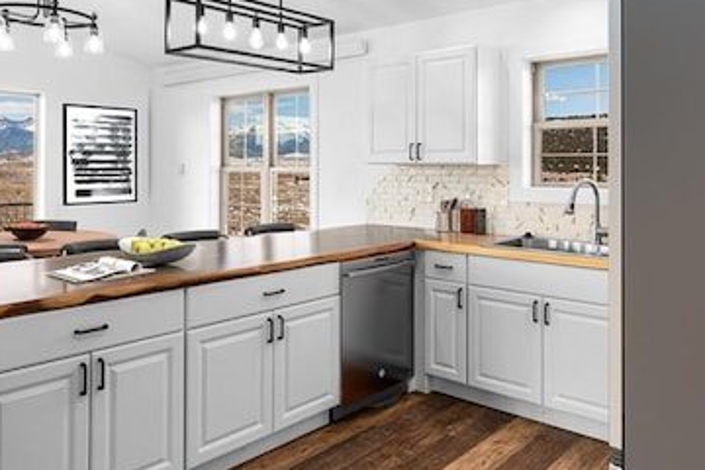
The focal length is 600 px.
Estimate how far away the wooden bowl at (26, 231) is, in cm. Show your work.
Opposite edges: (5, 228), (48, 228)
Real size: about 30.6 cm
Apparent size = 48 - 5 = 43 px
Depth = focal length * real size / apparent size = 600 * 30.6 / 43 = 427.0 cm
